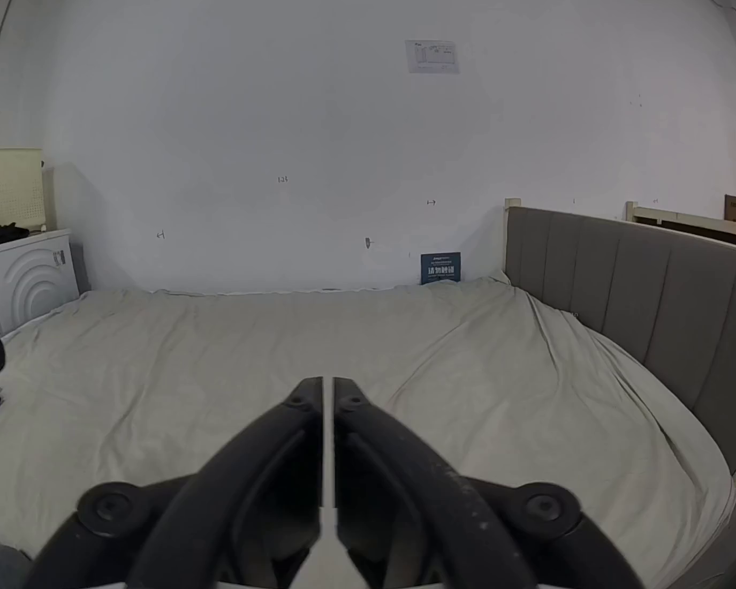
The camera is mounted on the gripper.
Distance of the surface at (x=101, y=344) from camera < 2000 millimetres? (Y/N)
Y
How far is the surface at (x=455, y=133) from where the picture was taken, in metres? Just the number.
1.104
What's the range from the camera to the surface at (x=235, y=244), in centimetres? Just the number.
121.3
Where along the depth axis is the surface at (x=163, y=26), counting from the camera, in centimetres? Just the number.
83.3
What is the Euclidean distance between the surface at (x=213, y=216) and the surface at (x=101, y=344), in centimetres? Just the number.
73.0
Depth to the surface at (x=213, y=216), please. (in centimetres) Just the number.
117.1
